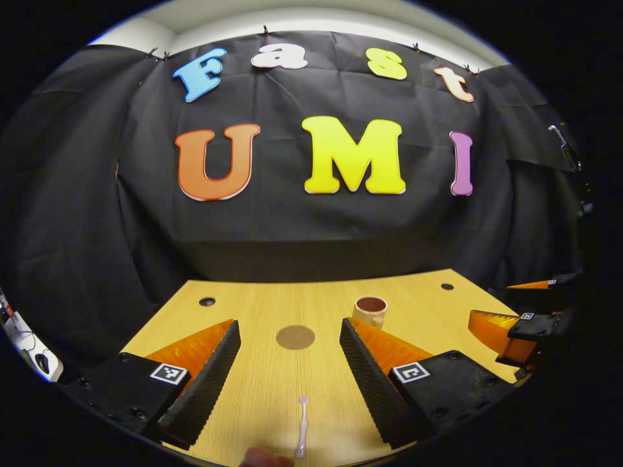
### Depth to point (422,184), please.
58.3 cm

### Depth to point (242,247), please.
60.6 cm

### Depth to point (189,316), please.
42.6 cm

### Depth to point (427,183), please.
58.1 cm

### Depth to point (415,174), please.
57.5 cm

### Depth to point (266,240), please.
60.0 cm

